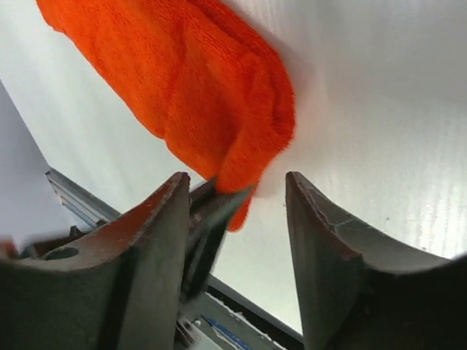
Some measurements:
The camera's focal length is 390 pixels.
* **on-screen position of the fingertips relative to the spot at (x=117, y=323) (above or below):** above
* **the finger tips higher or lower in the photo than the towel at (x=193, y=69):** lower
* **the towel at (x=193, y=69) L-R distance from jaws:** 2.4 centimeters to the left
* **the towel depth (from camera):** 20.8 centimeters
